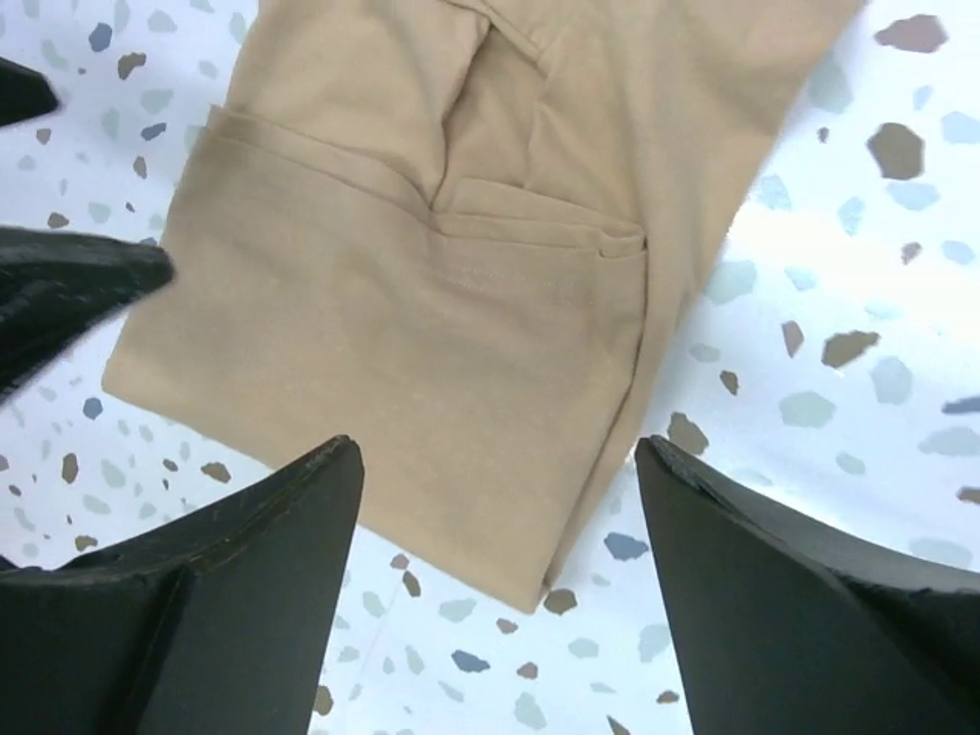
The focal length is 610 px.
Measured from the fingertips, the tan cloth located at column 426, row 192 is 151 millimeters away.
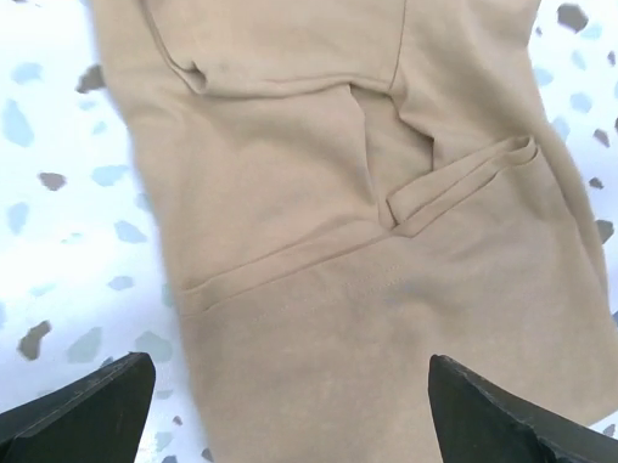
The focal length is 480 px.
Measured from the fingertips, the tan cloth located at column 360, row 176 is 129 millimeters away.
